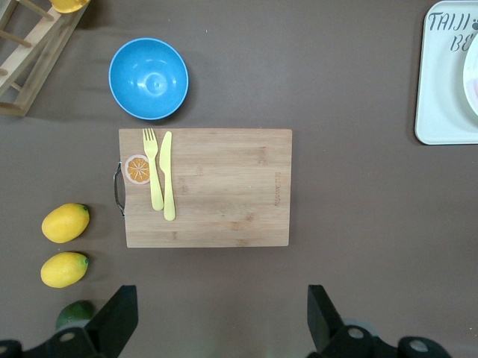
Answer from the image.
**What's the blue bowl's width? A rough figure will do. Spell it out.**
Five inches

